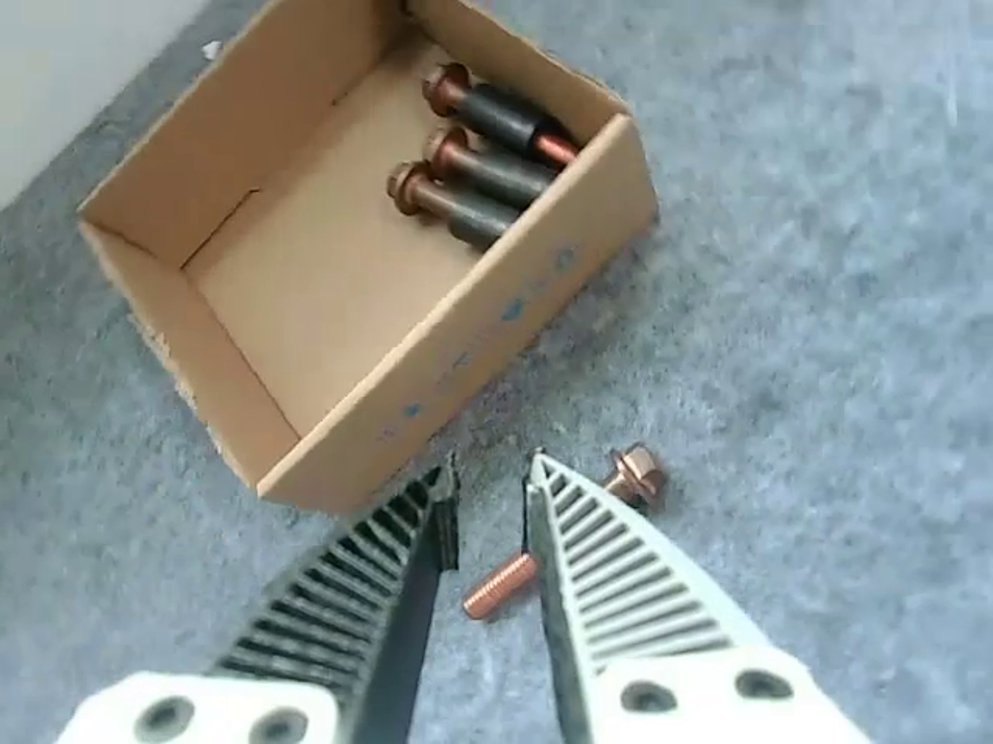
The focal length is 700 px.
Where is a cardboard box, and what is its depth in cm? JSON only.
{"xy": [321, 324], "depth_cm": 27.6}
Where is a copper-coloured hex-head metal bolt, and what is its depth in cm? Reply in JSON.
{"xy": [636, 479], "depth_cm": 20.1}
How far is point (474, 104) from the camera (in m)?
0.261
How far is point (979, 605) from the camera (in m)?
0.176
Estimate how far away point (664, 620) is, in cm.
8.7
